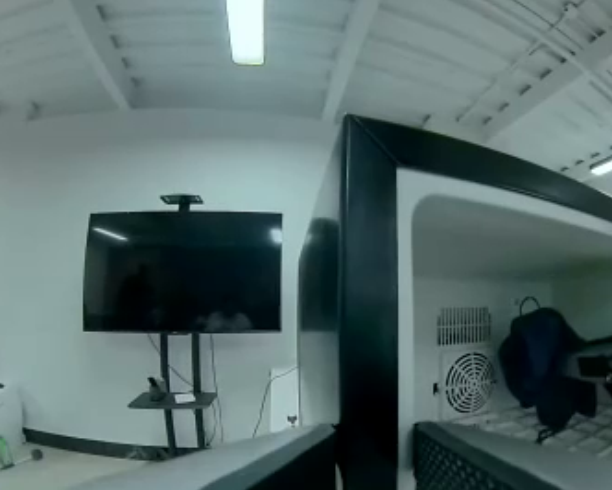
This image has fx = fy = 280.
In terms of distance to the camera, between the spot at pixel (334, 314) and the spot at pixel (564, 161) the larger belongs to the spot at pixel (564, 161).
Depth-wise, the spot at pixel (240, 37) exceeds the spot at pixel (517, 382) by 1.16 metres.
Along the camera's viewing axis, the spot at pixel (229, 291) is 1.62 metres out.
